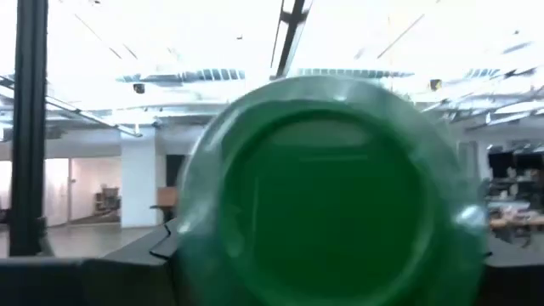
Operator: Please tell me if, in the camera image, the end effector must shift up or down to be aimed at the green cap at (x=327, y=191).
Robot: up
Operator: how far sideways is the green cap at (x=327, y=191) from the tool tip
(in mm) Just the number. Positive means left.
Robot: -2
